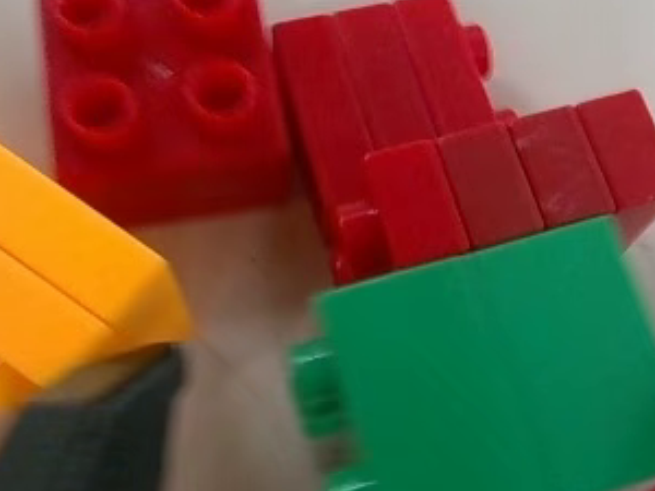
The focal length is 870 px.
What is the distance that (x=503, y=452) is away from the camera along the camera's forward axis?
9.2 centimetres

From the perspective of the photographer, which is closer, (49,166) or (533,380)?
(533,380)

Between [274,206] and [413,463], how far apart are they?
5.1 cm

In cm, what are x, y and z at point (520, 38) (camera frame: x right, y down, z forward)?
(3.3, -3.5, 14.5)

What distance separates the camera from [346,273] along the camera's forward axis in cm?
11.2

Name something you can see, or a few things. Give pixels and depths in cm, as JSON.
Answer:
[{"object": "green block", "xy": [496, 385], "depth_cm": 9.5}]

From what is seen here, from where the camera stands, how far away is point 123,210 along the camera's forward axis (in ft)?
0.394

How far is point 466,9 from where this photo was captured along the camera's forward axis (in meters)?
0.146

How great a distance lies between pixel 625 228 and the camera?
0.378 feet

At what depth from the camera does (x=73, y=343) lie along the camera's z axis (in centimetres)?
9.3

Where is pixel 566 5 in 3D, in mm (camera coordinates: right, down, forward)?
(42, -42, 149)

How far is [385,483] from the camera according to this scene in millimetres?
90

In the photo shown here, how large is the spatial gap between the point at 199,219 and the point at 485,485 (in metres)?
0.060

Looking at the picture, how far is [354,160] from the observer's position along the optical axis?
11.6cm

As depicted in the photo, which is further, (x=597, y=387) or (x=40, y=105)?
(x=40, y=105)

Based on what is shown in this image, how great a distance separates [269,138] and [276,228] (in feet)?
0.057

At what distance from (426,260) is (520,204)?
0.015 meters
